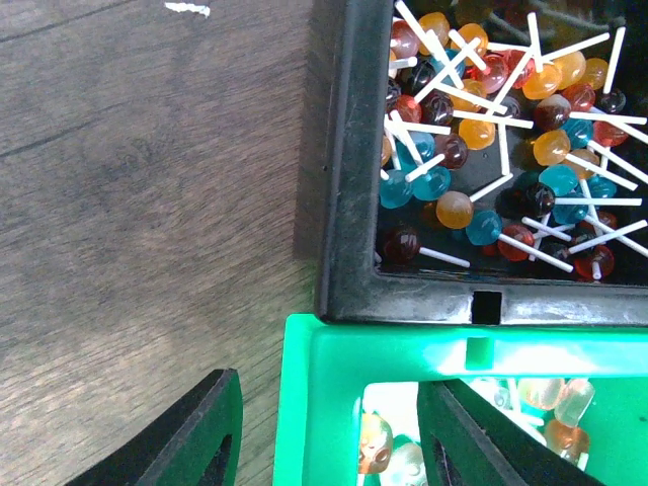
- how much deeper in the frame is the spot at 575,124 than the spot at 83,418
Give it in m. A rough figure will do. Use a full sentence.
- Relative to the camera, the spot at 575,124 is deeper than the spot at 83,418 by 0.04 m.
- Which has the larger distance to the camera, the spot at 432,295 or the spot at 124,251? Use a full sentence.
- Measured from the camera, the farther of the spot at 432,295 and the spot at 124,251 is the spot at 124,251.
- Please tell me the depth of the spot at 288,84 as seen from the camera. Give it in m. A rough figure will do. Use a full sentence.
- The spot at 288,84 lies at roughly 0.15 m from the camera.
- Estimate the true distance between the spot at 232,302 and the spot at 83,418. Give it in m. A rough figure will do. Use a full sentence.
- The spot at 232,302 and the spot at 83,418 sit about 0.06 m from each other.
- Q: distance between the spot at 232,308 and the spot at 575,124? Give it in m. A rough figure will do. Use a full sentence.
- A straight line from the spot at 232,308 to the spot at 575,124 would be 0.16 m long.
